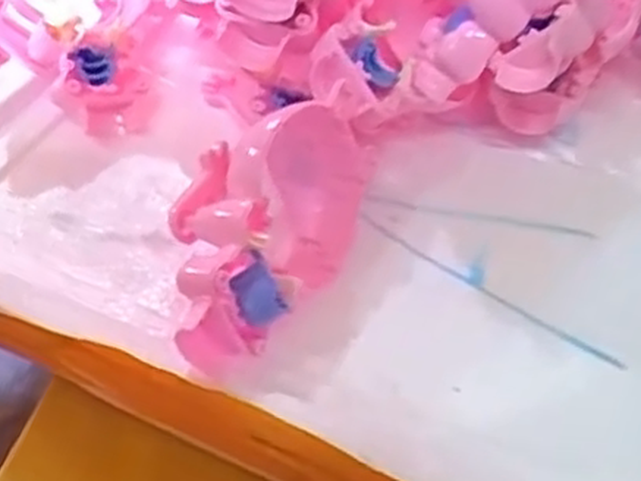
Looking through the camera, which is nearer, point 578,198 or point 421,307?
point 421,307

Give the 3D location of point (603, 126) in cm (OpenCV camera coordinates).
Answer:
(11.8, -4.8, 37.1)

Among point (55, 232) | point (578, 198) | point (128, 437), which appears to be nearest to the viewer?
point (128, 437)

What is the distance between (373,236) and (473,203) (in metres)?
0.043

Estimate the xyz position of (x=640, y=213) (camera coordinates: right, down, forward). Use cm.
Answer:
(12.1, -1.0, 33.7)

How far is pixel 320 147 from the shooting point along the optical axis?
0.294m

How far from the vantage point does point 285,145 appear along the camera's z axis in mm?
284

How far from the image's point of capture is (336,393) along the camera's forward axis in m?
0.268

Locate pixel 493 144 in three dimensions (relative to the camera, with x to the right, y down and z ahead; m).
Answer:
(0.071, -0.039, 0.362)

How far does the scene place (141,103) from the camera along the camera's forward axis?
347 millimetres

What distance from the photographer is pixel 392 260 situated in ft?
1.011

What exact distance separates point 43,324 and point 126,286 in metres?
0.039

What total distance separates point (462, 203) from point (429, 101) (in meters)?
0.040

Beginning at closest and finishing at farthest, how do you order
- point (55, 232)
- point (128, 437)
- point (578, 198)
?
1. point (128, 437)
2. point (55, 232)
3. point (578, 198)

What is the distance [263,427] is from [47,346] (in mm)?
72

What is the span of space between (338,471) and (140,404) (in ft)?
0.208

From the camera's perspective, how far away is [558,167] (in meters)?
0.351

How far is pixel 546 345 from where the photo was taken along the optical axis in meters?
0.290

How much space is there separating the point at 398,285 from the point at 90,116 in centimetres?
13.5

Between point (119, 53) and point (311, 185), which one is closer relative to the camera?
point (311, 185)

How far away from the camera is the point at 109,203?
318mm

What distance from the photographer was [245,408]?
0.793 ft

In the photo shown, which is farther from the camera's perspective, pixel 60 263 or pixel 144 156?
pixel 144 156
